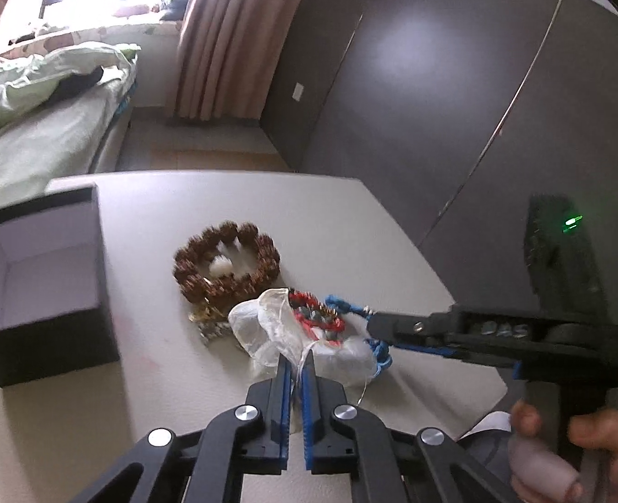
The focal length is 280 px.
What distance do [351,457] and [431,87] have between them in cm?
87.9

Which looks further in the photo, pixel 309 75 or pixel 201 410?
pixel 309 75

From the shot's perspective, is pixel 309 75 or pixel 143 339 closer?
pixel 143 339

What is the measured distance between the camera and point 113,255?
0.620ft

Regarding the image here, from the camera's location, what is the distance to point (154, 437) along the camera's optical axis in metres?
0.056

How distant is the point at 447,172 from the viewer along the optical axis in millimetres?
663

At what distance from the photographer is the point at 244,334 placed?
0.396 feet

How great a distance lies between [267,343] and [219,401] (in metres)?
0.065

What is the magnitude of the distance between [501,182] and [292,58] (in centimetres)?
132.2

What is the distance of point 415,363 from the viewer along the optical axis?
21.3 cm

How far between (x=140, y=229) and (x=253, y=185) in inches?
5.91

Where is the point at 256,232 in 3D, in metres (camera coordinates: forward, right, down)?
(0.245, -0.045, -0.017)

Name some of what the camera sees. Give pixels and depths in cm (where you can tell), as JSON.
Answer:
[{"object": "sheer white pouch", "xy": [269, 329], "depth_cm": 11.8}, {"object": "brown seed-bead bracelet", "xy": [228, 260]}, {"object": "red cord bracelet", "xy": [319, 315]}, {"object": "open black box", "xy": [40, 283]}, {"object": "white table", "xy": [342, 228], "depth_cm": 32.1}]

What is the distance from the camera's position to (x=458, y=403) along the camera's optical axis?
0.192 meters

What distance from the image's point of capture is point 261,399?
0.279ft

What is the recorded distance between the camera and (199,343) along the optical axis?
0.550 feet

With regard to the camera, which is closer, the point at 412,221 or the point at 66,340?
the point at 66,340

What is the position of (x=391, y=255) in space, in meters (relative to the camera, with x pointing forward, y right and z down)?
(0.317, 0.095, 0.003)
